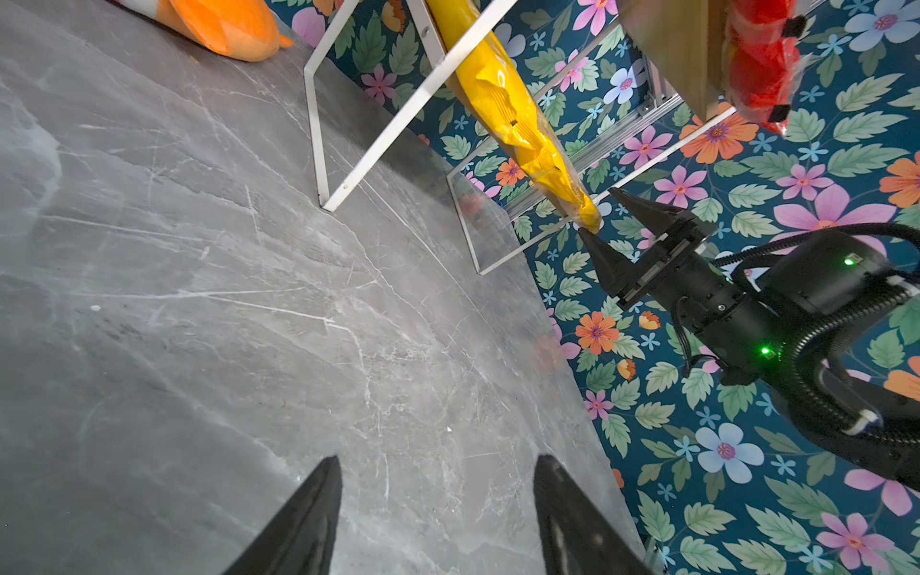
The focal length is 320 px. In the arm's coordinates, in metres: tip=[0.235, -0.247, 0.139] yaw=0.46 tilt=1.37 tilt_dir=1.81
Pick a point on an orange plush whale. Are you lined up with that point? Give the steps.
Orange plush whale: pixel (231, 27)
Spot straight below the gripper: (237, 544)
Offset right in the image ≈ -0.158 m
Offset up in the image ≈ 0.286 m
Image right, in the arm's axes = (cos(yaw), sin(yaw)) = (cos(0.46), sin(0.46)) = (0.896, 0.444)
Image up, in the arm's axes = (-sin(yaw), cos(yaw)) = (-0.444, 0.896)
Move = offset right · image right + offset up · image up = -0.158 · (0.896, 0.444) + 0.286 · (-0.444, 0.896) = (-0.269, 0.186) m
Goal = tip + move = (0.235, -0.247) + (-0.269, 0.186) = (-0.034, -0.061) m
Length of the move = √((-0.269)² + 0.186²) = 0.327 m
Lined up (within 0.02 m)? 0.327 ≥ 0.02, so no
